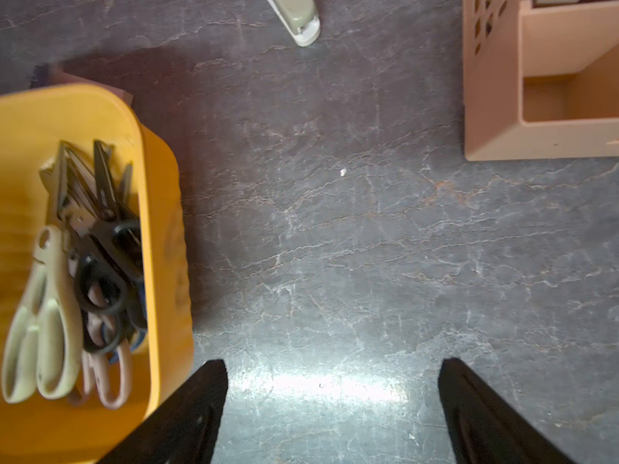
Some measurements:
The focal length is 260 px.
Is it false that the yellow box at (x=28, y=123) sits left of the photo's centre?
No.
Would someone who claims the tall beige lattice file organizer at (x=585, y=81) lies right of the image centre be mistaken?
No.
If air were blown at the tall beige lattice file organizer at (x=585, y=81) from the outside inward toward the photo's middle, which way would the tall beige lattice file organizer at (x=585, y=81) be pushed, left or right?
Left.
